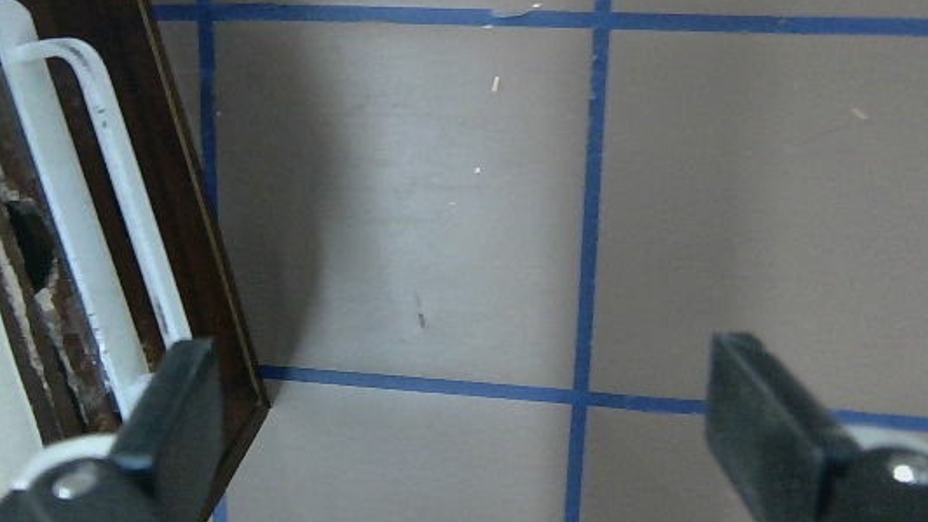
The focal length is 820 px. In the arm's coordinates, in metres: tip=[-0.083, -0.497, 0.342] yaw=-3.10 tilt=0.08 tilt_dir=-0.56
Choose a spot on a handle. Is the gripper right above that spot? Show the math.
Handle: pixel (23, 51)
Spot straight below the gripper: (472, 131)
Offset right in the image ≈ -0.186 m
Offset up in the image ≈ 0.056 m
Image right, in the arm's axes = (cos(yaw), sin(yaw)) = (cos(-3.10), sin(-3.10)) = (-0.999, -0.042)
Image up, in the arm's axes = (-sin(yaw), cos(yaw)) = (0.042, -0.999)
Move = offset right * image right + offset up * image up = -0.186 * (-0.999, -0.042) + 0.056 * (0.042, -0.999) = (0.188, -0.048) m
Goal = tip + move = (-0.083, -0.497) + (0.188, -0.048) = (0.105, -0.545) m
Distance to move = sqrt(0.188^2 + (-0.048)^2) = 0.194 m
Lined up (within 0.02 m)? 0.194 >= 0.02, so no
